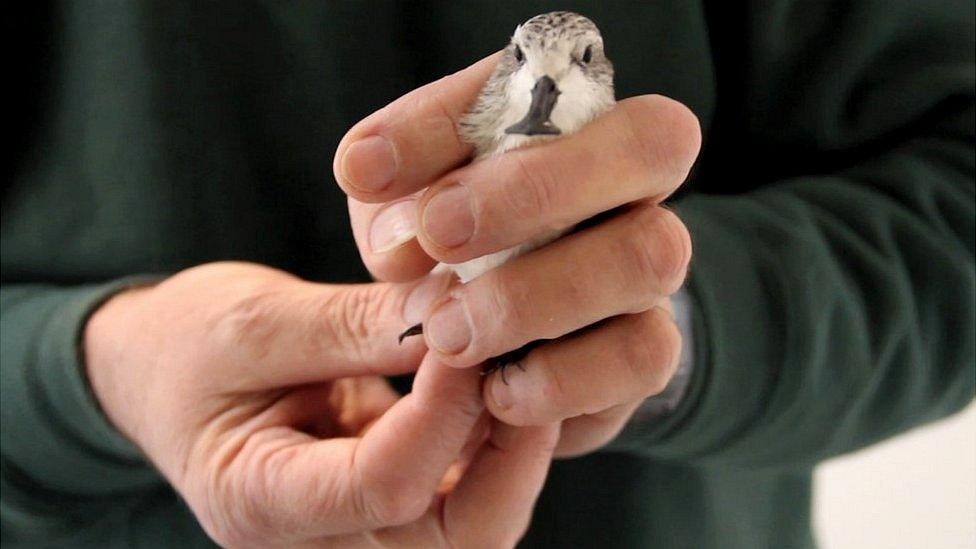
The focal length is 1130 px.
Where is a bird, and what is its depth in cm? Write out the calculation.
Location: (534, 113)
Endpoints: (483, 371), (567, 11)
Size in the image = √((567 - 483)² + (371 - 11)²) = 370 px
Actual size ≈ 8.6 cm
Depth = focal length · actual size / size in the image = 1130 · 8.6 / 370 = 26.3 cm
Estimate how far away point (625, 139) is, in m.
0.265
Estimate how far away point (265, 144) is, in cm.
32.7
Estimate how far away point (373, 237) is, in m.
0.308
